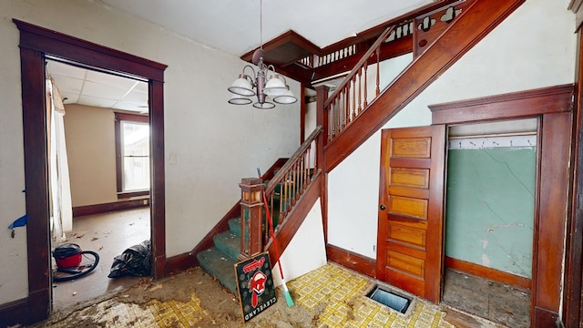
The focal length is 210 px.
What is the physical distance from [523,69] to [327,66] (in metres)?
2.82

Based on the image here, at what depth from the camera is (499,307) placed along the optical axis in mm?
2201

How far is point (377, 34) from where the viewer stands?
2984mm

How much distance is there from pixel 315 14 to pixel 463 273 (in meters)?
3.94

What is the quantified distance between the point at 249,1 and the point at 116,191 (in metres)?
6.29

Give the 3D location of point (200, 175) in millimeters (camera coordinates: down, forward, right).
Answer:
(167, 3049, -1326)

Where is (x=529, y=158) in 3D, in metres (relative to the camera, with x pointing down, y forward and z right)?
(-0.07, 2.53, 2.89)

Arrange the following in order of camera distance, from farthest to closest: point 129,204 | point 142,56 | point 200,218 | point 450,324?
point 129,204, point 200,218, point 142,56, point 450,324

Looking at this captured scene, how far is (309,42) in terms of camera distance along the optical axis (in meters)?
3.08

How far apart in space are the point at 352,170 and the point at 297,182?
78cm

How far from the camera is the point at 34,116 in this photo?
1945 millimetres

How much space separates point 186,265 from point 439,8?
180 inches

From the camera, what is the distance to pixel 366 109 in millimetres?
2707

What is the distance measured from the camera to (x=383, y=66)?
130 inches

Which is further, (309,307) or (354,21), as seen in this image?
(354,21)

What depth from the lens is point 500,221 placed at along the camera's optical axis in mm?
2707

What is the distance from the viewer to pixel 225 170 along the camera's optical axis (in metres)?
3.31

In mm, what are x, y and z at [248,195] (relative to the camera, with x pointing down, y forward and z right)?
(350, 2324, -483)

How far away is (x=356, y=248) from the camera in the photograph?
285cm

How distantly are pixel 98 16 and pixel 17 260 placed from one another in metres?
2.50

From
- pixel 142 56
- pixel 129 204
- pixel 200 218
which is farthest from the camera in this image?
pixel 129 204

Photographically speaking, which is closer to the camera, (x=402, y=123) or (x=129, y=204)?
(x=402, y=123)

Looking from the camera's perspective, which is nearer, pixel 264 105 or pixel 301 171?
pixel 264 105
